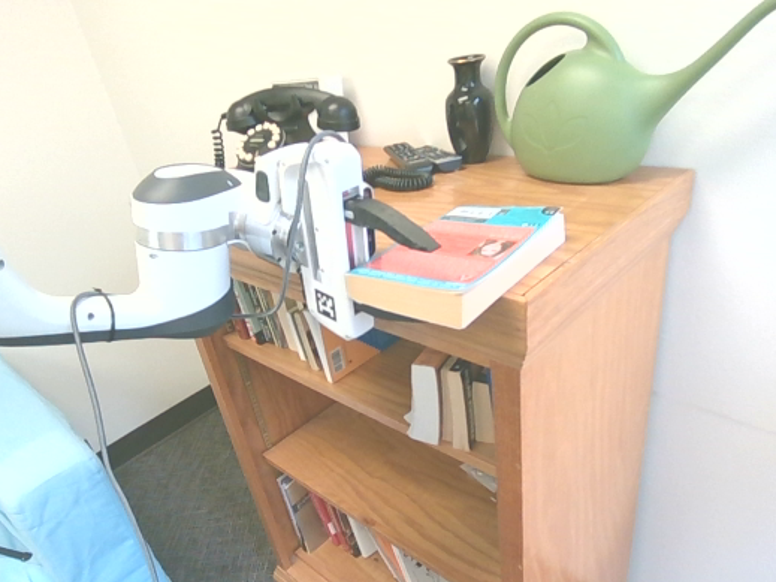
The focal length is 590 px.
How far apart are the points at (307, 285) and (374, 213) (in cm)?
14.6
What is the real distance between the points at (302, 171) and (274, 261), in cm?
11.0
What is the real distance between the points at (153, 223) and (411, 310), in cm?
26.7
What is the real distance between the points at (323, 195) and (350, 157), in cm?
4.1
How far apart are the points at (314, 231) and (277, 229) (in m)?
0.043
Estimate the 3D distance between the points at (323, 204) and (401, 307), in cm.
11.9
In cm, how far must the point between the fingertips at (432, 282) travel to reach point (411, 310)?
4.1
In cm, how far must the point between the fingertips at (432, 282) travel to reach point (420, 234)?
4.5
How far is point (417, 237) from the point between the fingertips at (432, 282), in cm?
4.5
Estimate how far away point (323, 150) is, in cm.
51.3
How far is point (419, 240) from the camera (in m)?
0.486
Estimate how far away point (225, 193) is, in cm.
59.7
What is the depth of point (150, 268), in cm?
59.9
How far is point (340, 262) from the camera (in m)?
0.569
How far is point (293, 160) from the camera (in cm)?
53.2
